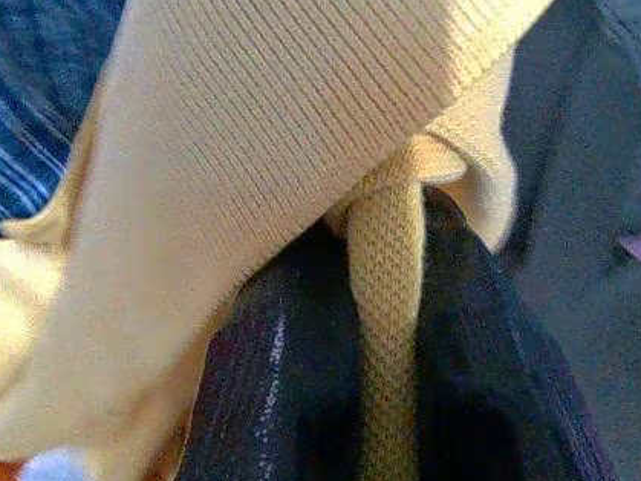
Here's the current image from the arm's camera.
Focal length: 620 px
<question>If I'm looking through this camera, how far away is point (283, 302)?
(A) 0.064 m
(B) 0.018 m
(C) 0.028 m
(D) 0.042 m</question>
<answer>A</answer>
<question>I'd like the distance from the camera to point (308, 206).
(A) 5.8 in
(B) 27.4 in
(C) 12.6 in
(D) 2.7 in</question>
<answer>D</answer>
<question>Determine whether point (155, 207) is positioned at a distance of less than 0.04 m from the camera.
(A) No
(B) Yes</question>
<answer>A</answer>
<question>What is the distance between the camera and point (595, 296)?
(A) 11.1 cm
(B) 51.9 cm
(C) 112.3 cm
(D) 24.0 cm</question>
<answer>B</answer>
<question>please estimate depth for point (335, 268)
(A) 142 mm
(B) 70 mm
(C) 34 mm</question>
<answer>B</answer>
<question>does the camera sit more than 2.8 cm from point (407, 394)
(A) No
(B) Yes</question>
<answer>B</answer>
